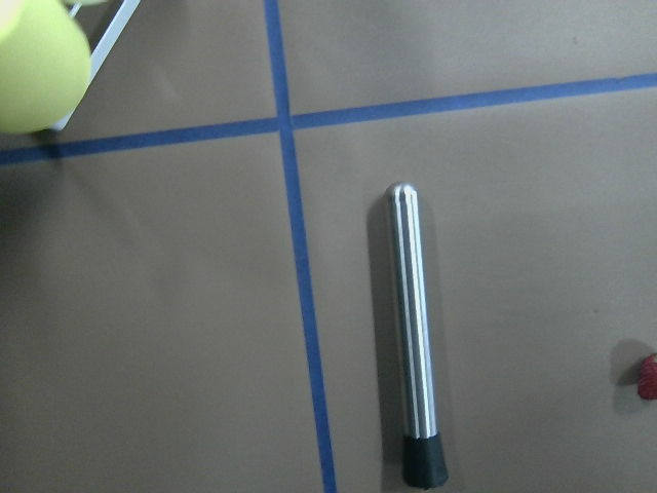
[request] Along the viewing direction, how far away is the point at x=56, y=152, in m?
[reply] 0.327 m or so.
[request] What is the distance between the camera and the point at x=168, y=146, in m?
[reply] It's about 0.329 m away.
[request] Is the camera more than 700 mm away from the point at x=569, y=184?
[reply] No.
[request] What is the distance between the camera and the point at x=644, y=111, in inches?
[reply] I'd say 13.2 in.
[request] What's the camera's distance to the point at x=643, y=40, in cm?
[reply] Around 33.1 cm.
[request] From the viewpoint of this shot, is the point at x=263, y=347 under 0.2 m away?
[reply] No.
